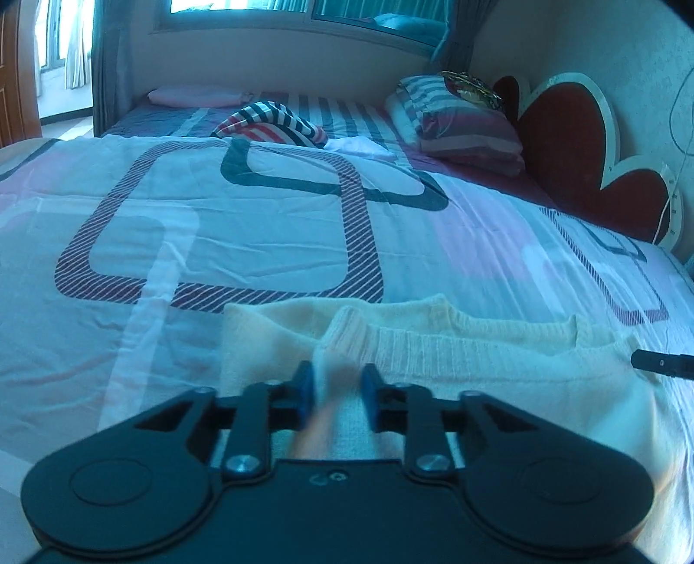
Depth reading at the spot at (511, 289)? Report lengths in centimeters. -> 26.9 centimetres
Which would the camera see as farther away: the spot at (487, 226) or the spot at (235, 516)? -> the spot at (487, 226)
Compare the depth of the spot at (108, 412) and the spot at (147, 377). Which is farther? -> the spot at (147, 377)
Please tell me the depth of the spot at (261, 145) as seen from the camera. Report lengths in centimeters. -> 35.6 centimetres
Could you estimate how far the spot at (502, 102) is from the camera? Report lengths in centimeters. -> 117.8 centimetres
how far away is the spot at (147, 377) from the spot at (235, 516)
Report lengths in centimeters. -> 13.6 centimetres
